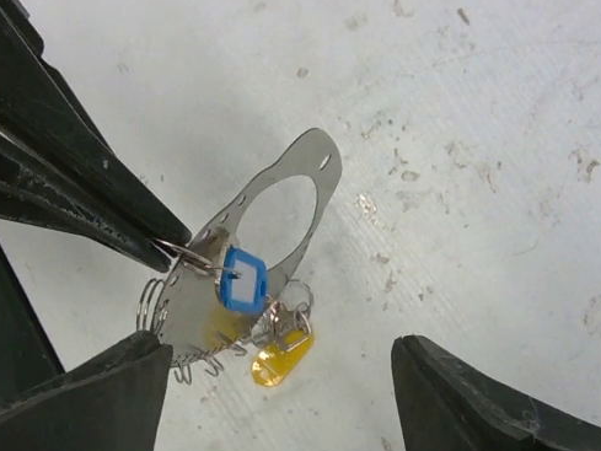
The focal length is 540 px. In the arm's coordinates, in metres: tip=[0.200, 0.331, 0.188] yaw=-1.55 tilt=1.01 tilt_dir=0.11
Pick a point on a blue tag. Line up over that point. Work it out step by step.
Blue tag: pixel (243, 275)
Where the gripper would land: (326, 347)
Gap right in the image ≈ -0.016 m
Gap up in the image ≈ 0.024 m
Image right, in the arm's axes = (cos(yaw), sin(yaw)) = (cos(-1.55), sin(-1.55)) = (0.021, -1.000)
Image up, in the arm's axes = (-sin(yaw), cos(yaw)) = (1.000, 0.021)
Move = gap right × image right + gap up × image up = -0.016 × (0.021, -1.000) + 0.024 × (1.000, 0.021) = (0.024, 0.017) m
Goal = tip + move = (0.200, 0.331) + (0.024, 0.017) = (0.224, 0.348) m
Length of the move = √(0.024² + 0.017²) = 0.029 m
Lined up to begin with (within 0.02 m)? 0.029 ≥ 0.02, so no
